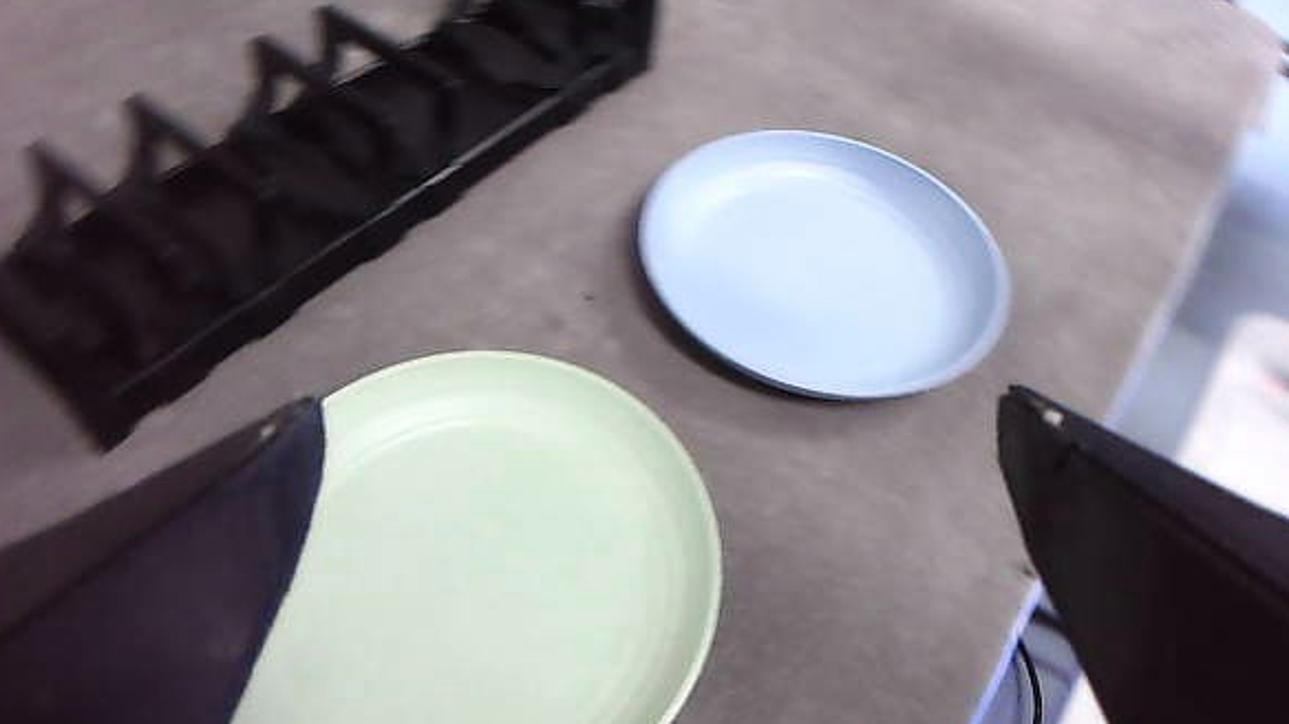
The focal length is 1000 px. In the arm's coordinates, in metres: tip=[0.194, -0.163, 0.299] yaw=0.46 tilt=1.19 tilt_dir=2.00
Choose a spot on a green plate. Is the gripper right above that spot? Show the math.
Green plate: at (506, 579)
Spot straight below the gripper: below the picture
Offset right in the picture ≈ -0.043 m
Offset up in the picture ≈ 0.128 m
Picture right, in the arm's axes = (cos(yaw), sin(yaw)) = (cos(0.46), sin(0.46)) = (0.896, 0.444)
Picture up, in the arm's axes = (-sin(yaw), cos(yaw)) = (-0.444, 0.896)
Move = offset right · picture right + offset up · picture up = -0.043 · (0.896, 0.444) + 0.128 · (-0.444, 0.896) = (-0.095, 0.096) m
Target = tip + move = (0.194, -0.163) + (-0.095, 0.096) = (0.099, -0.067) m
Length of the move = √((-0.095)² + 0.096²) = 0.135 m
Lined up (within 0.02 m)? 0.135 ≥ 0.02, so no
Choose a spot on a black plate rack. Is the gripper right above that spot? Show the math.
Black plate rack: at (133, 285)
Spot straight below the gripper: below the picture
Offset right in the picture ≈ -0.231 m
Offset up in the picture ≈ 0.253 m
Picture right, in the arm's axes = (cos(yaw), sin(yaw)) = (cos(0.46), sin(0.46)) = (0.896, 0.444)
Picture up, in the arm's axes = (-sin(yaw), cos(yaw)) = (-0.444, 0.896)
Move = offset right · picture right + offset up · picture up = -0.231 · (0.896, 0.444) + 0.253 · (-0.444, 0.896) = (-0.319, 0.124) m
Target = tip + move = (0.194, -0.163) + (-0.319, 0.124) = (-0.125, -0.039) m
Length of the move = √((-0.319)² + 0.124²) = 0.342 m
Lined up (within 0.02 m)? 0.342 ≥ 0.02, so no
